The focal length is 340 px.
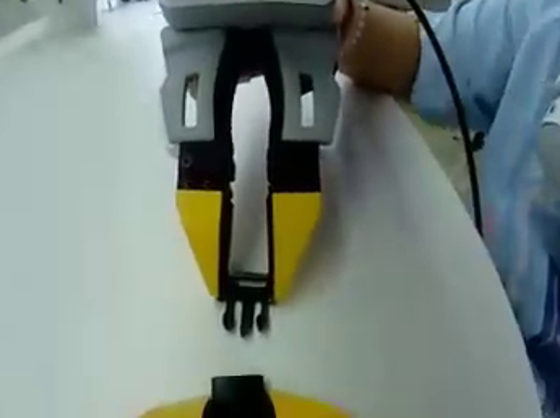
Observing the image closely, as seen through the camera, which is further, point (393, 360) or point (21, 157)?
point (21, 157)

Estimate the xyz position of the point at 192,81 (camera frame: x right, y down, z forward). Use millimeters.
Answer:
(-41, -63, 156)

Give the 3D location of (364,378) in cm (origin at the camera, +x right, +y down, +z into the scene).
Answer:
(3.7, 6.9, 12.8)

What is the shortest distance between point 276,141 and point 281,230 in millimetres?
39

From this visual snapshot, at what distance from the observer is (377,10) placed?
0.934ft

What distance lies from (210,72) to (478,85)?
25.8 cm

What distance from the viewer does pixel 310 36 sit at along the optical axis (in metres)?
0.15

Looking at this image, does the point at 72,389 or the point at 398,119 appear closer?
the point at 72,389

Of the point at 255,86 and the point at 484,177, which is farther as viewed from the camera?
the point at 255,86

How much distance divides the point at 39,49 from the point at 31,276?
668 millimetres

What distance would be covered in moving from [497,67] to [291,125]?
0.23 metres

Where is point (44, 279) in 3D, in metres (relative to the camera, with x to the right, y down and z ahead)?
(-0.125, 0.036, 0.151)

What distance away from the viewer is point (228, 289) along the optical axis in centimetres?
15.2

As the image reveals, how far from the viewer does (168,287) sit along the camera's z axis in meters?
0.15

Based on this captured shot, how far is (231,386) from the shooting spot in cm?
11.7

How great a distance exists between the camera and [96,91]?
0.33 metres

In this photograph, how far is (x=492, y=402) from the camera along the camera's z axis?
0.12 meters

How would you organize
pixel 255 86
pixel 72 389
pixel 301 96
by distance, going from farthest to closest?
pixel 255 86, pixel 301 96, pixel 72 389

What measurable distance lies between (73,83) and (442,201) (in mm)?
420

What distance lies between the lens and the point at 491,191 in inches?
9.97

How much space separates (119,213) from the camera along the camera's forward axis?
19.0 cm

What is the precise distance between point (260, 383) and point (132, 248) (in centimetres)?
10.0

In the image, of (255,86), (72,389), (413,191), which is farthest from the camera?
(255,86)
